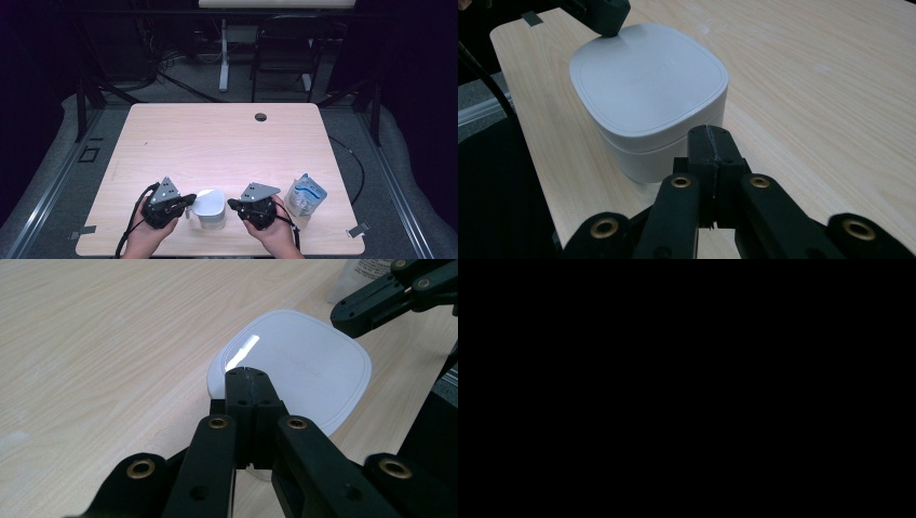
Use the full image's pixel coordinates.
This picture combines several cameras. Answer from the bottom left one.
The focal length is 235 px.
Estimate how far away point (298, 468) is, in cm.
6.2
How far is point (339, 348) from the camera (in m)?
0.123
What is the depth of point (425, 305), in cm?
13.7
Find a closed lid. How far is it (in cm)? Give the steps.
Pixel: (302, 367)
Opposite edges: (224, 346), (365, 389)
Size in pixels = √((365 − 224)² + (389 − 346)²) = 147 px
Real size ≈ 7.3 cm
Distance from the camera = focal length × real size ÷ size in pixels = 235 × 7.3 ÷ 147 = 11.7 cm
